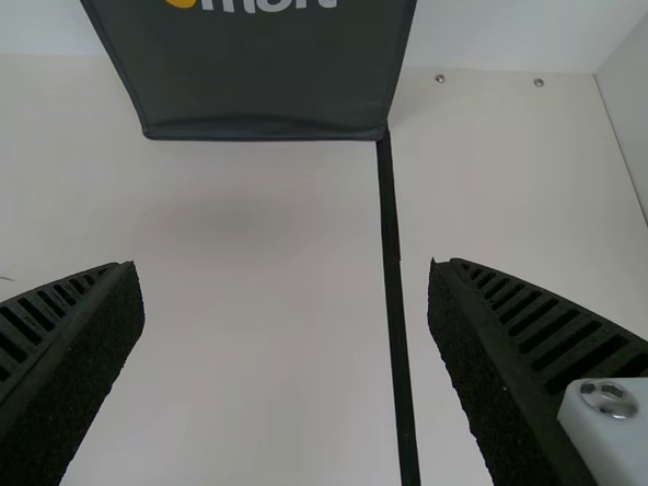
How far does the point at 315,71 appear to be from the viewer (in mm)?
432

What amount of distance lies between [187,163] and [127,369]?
0.24 m

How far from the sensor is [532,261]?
485 mm

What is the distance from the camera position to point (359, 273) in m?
0.46

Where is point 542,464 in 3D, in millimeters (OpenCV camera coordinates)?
(32, 32, 62)

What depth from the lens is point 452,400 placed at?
0.41 meters

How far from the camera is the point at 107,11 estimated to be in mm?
370

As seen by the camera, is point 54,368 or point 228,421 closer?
point 54,368

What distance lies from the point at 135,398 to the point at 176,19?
346mm

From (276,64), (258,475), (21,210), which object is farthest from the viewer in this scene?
(21,210)

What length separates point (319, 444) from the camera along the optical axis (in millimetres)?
390

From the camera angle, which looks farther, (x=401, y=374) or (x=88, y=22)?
(x=88, y=22)

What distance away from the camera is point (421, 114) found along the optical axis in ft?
1.85

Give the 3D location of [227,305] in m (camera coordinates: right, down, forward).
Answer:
(-0.099, 0.065, 0.439)

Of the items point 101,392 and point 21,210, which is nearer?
point 101,392

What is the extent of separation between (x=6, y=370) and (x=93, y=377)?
18mm

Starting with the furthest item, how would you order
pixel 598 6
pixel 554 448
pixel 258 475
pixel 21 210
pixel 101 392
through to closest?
pixel 598 6, pixel 21 210, pixel 258 475, pixel 101 392, pixel 554 448

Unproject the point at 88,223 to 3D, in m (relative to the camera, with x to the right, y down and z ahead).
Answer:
(-0.261, -0.021, 0.469)

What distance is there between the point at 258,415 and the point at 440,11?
50.5 centimetres

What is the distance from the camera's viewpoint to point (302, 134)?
0.52m

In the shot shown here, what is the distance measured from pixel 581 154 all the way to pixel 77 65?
673 mm

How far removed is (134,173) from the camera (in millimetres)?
499
